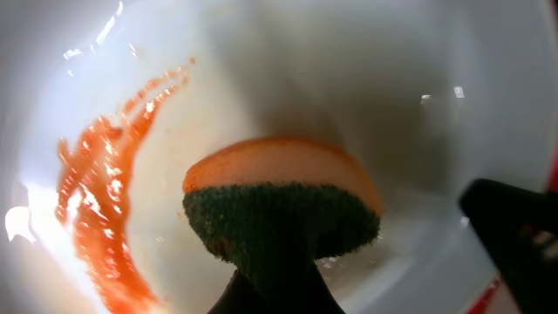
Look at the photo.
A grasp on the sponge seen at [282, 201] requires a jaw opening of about 5cm.
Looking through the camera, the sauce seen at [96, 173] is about 8cm away.
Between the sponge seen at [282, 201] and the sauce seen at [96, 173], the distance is 5cm.
